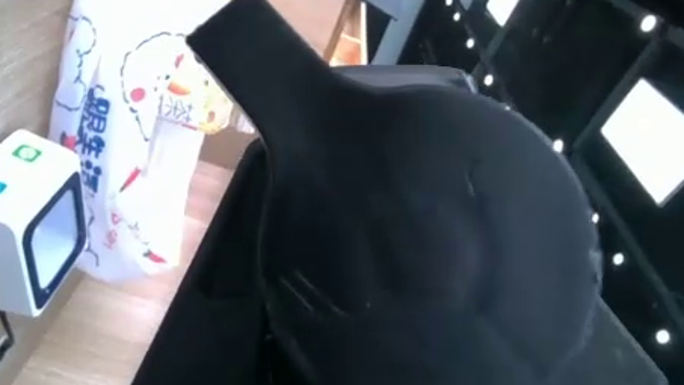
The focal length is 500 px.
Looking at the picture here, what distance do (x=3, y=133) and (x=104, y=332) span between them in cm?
36.7

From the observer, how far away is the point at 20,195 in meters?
0.34

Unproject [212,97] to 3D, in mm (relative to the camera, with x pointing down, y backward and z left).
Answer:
(-98, -499, 134)

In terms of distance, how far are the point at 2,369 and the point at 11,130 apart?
0.33 meters

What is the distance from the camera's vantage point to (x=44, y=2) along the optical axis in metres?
0.35

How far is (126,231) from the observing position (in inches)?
19.17

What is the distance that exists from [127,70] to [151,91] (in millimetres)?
25

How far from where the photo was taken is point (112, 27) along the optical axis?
38.5cm

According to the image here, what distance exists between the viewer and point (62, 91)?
0.40 meters

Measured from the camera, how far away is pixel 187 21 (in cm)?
41.0

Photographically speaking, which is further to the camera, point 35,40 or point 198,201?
point 198,201

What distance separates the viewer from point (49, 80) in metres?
0.41

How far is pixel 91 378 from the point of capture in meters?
0.59

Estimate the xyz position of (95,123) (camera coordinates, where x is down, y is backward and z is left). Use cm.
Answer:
(-6.0, -41.4, 21.3)

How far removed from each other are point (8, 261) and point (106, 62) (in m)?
0.17

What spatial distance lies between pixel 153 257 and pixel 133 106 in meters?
0.21

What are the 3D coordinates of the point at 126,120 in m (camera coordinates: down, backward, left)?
(-0.063, -0.415, 0.186)

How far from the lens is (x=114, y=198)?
0.45m

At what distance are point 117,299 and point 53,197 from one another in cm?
38.7
